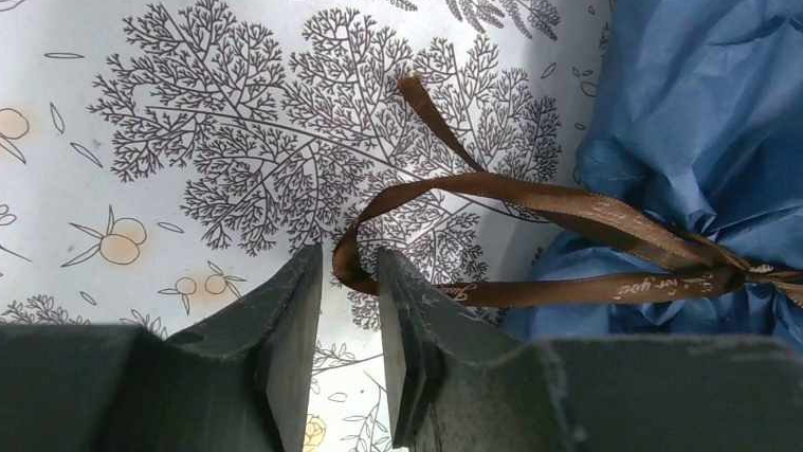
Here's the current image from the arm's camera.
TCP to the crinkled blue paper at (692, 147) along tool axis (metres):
0.006
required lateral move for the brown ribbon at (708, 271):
right
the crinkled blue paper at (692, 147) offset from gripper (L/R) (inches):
right by 3.6
